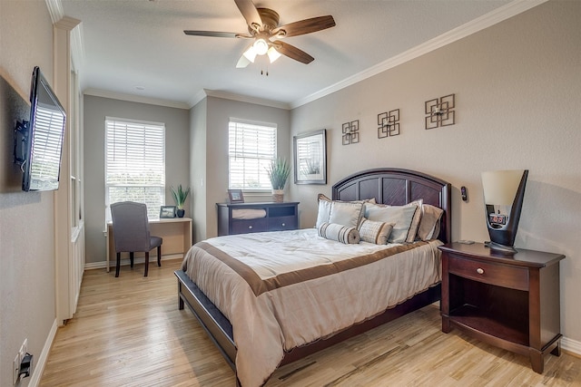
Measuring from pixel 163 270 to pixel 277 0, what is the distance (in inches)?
150

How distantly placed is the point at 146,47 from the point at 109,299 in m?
2.78

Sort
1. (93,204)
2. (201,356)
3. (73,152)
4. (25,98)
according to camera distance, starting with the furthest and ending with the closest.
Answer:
(93,204) → (73,152) → (201,356) → (25,98)

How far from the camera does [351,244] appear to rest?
273cm

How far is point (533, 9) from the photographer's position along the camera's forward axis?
2273mm

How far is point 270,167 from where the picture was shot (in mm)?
5086

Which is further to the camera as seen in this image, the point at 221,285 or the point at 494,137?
the point at 494,137

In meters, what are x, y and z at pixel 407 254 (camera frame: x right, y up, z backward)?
(1.02, -0.53, -2.50)

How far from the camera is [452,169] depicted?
112 inches

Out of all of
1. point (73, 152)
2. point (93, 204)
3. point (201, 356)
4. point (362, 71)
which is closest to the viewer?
point (201, 356)

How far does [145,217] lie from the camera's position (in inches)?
154

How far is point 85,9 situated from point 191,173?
292cm

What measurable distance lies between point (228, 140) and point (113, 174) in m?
1.90

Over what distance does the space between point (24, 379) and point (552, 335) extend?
133 inches

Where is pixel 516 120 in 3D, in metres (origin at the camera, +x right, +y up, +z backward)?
(1.91, 0.62, -2.39)

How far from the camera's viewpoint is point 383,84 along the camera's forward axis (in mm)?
3492

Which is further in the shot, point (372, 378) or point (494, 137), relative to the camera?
point (494, 137)

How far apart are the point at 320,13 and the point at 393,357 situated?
284cm

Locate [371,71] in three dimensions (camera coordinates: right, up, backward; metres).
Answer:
(1.02, 1.54, -3.58)

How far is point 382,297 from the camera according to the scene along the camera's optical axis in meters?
2.26

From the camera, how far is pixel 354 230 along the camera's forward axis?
2.81 m

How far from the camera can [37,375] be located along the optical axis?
178cm

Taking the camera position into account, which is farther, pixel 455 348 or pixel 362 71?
pixel 362 71
